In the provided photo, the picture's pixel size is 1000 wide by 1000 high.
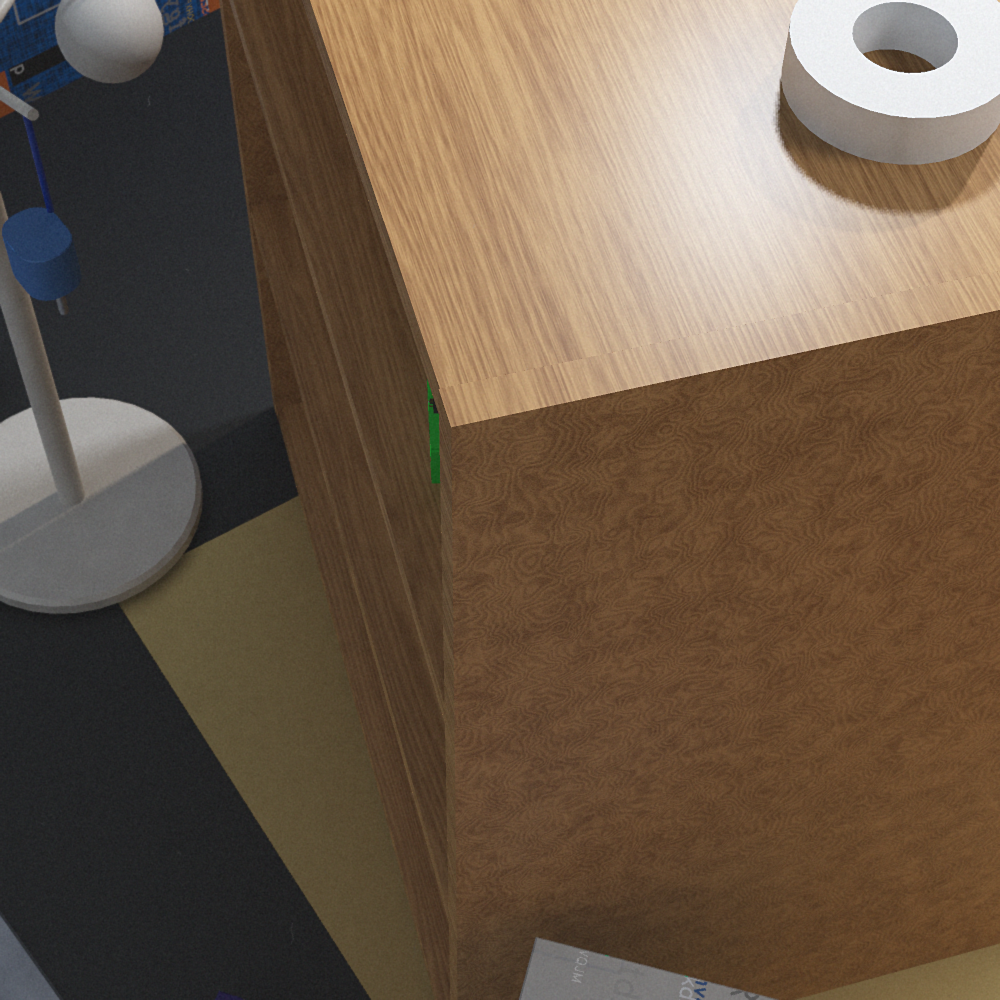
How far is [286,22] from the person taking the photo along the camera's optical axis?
0.873 metres

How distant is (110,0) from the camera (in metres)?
0.990

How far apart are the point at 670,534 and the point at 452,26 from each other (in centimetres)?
17.5

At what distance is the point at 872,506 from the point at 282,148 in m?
0.341

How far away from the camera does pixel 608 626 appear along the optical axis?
62.4 cm

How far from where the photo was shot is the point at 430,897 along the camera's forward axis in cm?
101.2

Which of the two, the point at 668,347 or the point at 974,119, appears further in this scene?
the point at 974,119

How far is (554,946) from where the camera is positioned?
788mm

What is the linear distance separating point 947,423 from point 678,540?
3.51 inches

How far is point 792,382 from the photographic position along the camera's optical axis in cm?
54.1

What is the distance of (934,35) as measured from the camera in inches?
23.27

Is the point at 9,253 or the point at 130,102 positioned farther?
the point at 130,102

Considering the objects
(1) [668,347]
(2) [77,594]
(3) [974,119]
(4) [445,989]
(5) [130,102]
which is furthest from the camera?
(5) [130,102]

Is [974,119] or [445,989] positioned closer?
[974,119]

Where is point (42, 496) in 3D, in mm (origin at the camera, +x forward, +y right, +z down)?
(1158, -277, -2)

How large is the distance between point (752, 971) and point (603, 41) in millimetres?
516

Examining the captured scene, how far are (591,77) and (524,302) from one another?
0.095 meters

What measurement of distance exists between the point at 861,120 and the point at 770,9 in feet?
0.228

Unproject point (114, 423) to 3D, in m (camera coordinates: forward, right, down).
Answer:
(1.190, -0.240, -0.048)

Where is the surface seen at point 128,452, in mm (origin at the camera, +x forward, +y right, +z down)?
(1178, -229, -29)

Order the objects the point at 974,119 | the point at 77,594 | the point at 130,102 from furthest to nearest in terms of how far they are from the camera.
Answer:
the point at 130,102 > the point at 77,594 > the point at 974,119

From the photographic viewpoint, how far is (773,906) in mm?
877

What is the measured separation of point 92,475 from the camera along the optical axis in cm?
116.7
